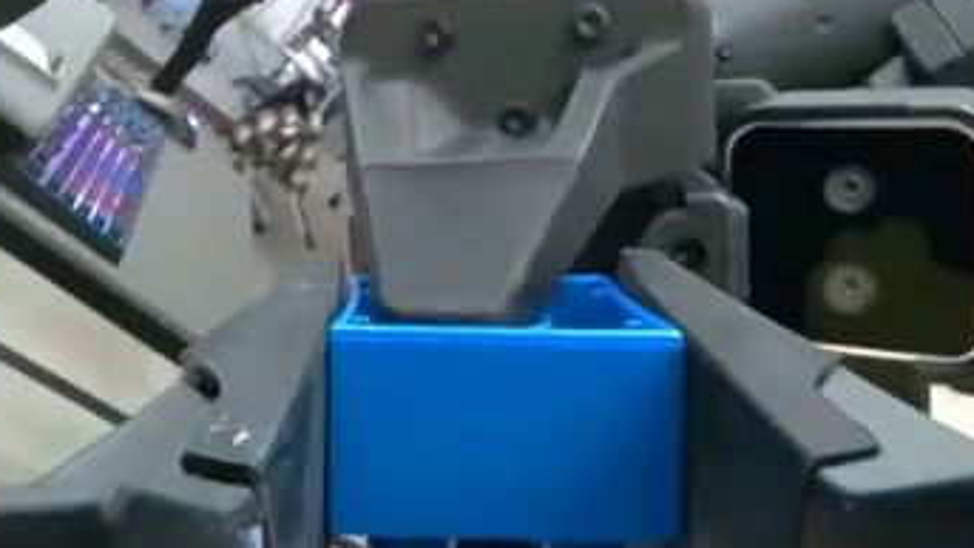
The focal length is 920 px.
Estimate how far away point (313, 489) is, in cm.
7.6
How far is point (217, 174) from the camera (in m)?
1.401
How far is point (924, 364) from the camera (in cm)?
16.2
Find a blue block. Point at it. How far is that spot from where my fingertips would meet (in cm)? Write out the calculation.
Where the fingertips would meet: pixel (461, 305), depth ≈ 11.0 cm
Blue block: pixel (504, 390), depth ≈ 7.8 cm
Ahead = object depth - fingertip depth = 7.8 - 11.0 = -3.2 cm
Right of the fingertips ≈ 0.1 cm
Down from the fingertips ≈ 0.2 cm
Distance = √(ahead² + right² + down²) = √((-3.2)² + 0.1² + 0.2²) = 3.2 cm
